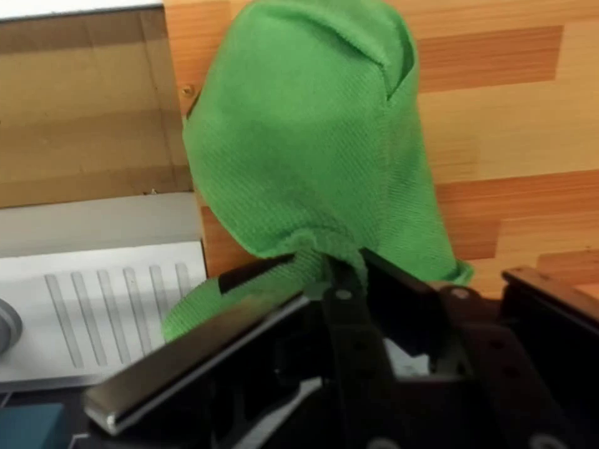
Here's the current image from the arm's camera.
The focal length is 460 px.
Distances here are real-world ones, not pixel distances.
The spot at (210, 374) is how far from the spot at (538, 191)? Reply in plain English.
A straight line from the spot at (538, 191) to the spot at (210, 374) would be 29.9 centimeters long.
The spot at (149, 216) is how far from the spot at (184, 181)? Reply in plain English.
A straight line from the spot at (184, 181) to the spot at (149, 216) would be 5.1 centimeters long.
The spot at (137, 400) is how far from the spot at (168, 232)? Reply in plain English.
A straight line from the spot at (168, 232) to the spot at (137, 400) would be 28.8 centimeters long.
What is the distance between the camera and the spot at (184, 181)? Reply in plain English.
In camera coordinates, the spot at (184, 181) has a depth of 41.7 centimeters.
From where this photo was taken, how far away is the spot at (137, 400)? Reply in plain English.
The distance from the camera to the spot at (137, 400) is 8.4 centimeters.
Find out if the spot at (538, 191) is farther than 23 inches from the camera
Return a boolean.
false
